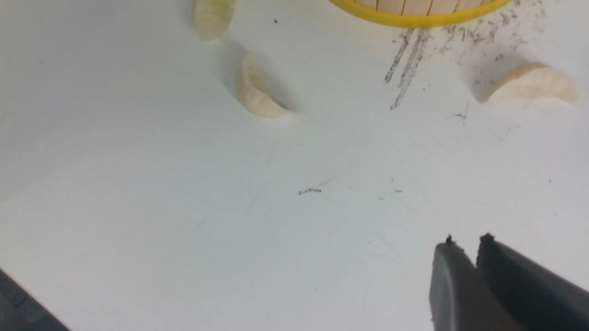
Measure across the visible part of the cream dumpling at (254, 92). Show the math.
Actual size ≈ 4.3 cm
Endpoints: (239, 70), (273, 118)
Apparent size = √((273 − 239)² + (118 − 70)²) = 59 px
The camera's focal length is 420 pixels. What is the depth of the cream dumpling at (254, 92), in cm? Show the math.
Depth = focal length × actual size / apparent size = 420 × 4.3 / 59 = 30.6 cm
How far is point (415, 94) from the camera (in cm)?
31.0
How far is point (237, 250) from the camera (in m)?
0.300
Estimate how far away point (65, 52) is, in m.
0.347
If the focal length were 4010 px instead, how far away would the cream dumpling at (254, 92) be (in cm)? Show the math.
Depth = focal length × actual size / apparent size = 4010 × 4.3 / 59 = 292.3 cm
